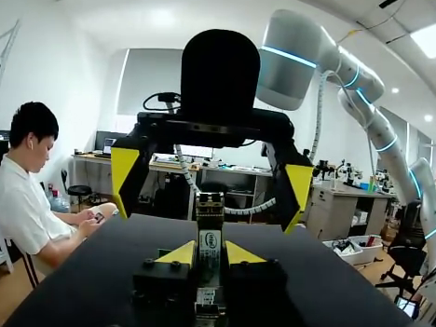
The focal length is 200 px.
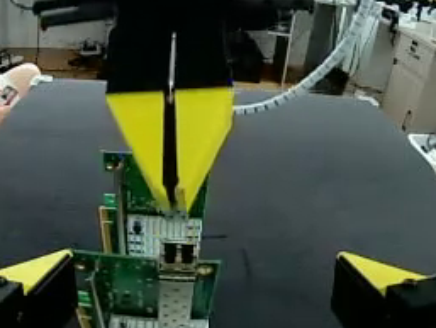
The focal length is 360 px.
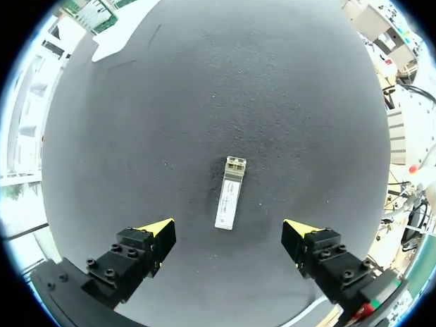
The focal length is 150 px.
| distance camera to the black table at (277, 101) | 0.11 meters |
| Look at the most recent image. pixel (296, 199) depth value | 0.10 meters |
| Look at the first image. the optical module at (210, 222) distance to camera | 0.10 meters |
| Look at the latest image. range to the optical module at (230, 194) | 0.11 meters |
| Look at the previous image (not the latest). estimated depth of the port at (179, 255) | 0.13 meters |
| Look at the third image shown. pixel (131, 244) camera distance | 0.06 meters |
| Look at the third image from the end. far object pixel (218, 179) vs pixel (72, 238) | pixel (218, 179) |
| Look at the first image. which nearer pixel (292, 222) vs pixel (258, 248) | pixel (292, 222) |
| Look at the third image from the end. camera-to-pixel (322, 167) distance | 1.99 meters |
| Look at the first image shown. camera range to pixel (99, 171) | 2.67 meters |
